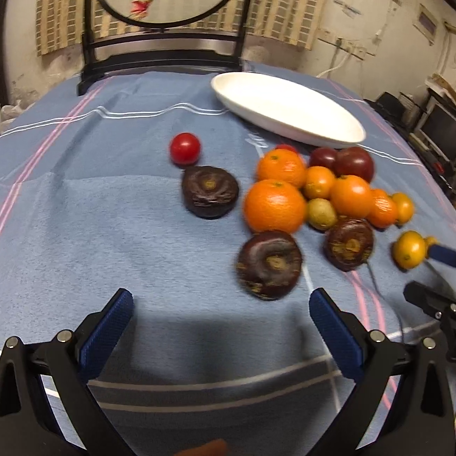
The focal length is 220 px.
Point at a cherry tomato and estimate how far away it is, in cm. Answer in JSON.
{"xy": [185, 145], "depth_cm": 18.1}
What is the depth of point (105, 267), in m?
0.13
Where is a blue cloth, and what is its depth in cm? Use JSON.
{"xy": [70, 211], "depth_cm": 14.6}
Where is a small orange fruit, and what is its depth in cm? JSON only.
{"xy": [273, 205], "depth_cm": 13.4}
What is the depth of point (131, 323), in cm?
11.1
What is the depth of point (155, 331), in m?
0.11
